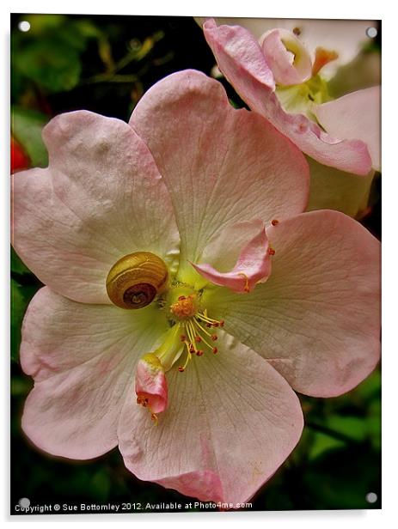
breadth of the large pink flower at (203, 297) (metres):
0.079
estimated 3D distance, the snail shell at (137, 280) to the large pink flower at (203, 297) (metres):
0.017
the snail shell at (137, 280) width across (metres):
0.014
